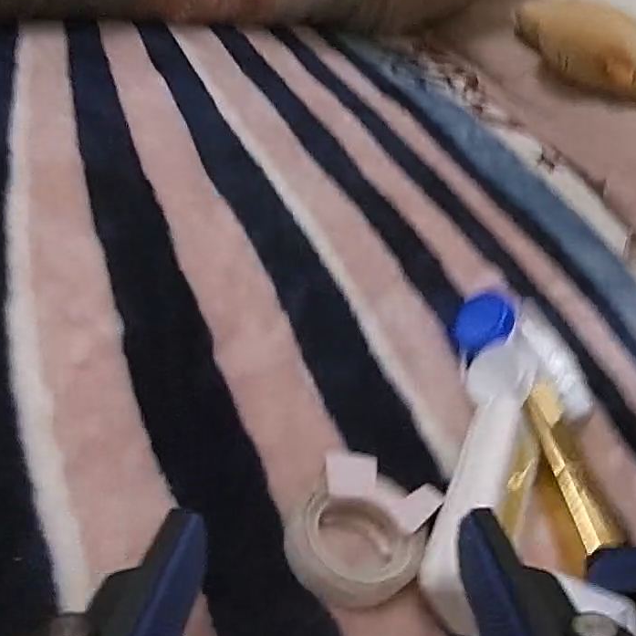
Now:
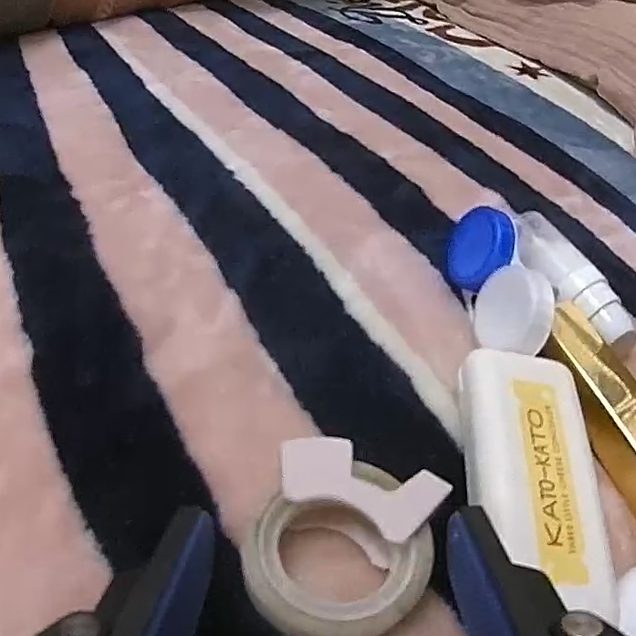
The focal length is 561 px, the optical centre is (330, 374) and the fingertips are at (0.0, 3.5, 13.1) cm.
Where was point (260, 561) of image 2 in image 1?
[306, 533]
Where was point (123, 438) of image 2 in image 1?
[195, 412]
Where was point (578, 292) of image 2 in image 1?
[554, 375]
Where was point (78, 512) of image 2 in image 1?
[156, 461]
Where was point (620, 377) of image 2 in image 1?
[566, 444]
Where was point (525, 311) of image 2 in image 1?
[511, 381]
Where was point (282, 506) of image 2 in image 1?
[323, 498]
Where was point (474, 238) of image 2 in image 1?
[483, 314]
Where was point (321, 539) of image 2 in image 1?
[343, 528]
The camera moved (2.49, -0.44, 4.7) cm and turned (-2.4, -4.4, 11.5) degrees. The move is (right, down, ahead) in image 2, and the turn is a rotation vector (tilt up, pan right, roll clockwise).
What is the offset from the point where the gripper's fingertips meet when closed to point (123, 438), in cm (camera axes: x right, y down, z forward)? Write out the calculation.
Same point in image 1: (195, 412)
Lens distortion: small
Corrected for the turn = (195, 412) rotated by (2.4, 4.4, -11.5) degrees = (248, 410)
Disparity in x = 248 - 123 = 125 px
Pixels from centre = 248 - 330 = -82 px
Depth = (focal length * move right - pixels from centre * move ahead) / disparity = (561 * 2.49 - (-82) * 4.7) / 125 = (1396.89 - (-385.4)) / 125 = 1782.29 / 125 = 14.3 cm
Right of the camera ≈ -5.5 cm
Down from the camera ≈ 1.7 cm
From the fingertips = (right, down, depth) - fingertips = (-5.5, 1.7, 14.3) - (0.0, 3.5, 13.1) = (-5.5, -1.8, 1.2) cm
Between the fingers? no
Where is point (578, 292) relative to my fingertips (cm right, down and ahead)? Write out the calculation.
Same point in image 1: (554, 375)
Lens distortion: too large to triangulate
Estimated depth ≈ 17.7 cm
Right of the camera ≈ 8.4 cm
Down from the camera ≈ -2.8 cm
From the fingertips = (right, down, depth) - fingertips = (8.4, -2.8, 17.7) - (0.0, 3.5, 13.1) = (8.4, -6.3, 4.6) cm
Between the fingers? no
